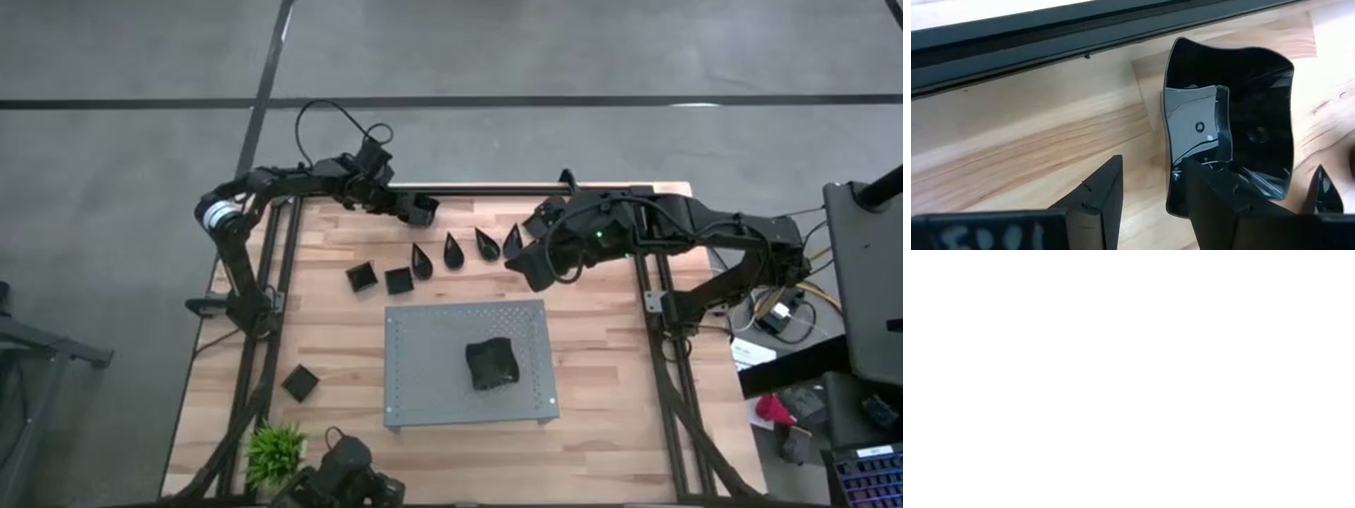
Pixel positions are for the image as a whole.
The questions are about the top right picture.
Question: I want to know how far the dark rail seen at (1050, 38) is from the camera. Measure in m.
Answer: 0.103m

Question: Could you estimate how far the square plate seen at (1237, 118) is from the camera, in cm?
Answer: 14.4cm

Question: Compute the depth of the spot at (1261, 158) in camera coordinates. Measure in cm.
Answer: 13.9cm

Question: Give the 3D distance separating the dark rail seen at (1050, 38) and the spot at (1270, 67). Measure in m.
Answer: 0.123m

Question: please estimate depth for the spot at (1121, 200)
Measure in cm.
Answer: 9.6cm

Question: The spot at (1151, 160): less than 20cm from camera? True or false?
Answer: true

